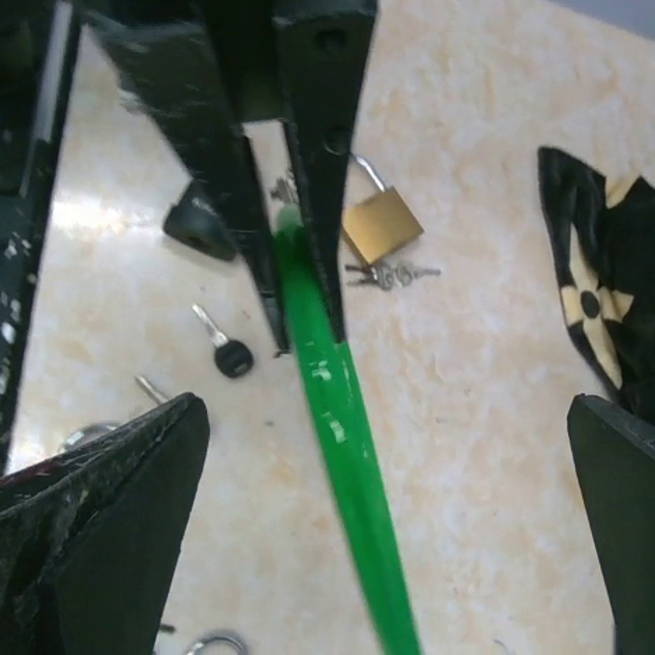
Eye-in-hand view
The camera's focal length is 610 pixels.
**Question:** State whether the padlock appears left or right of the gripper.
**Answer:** Left.

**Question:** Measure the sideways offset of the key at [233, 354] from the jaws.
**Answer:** Left: 0.127 m.

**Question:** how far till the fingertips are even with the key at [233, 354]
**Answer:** Roughly 0.193 m.

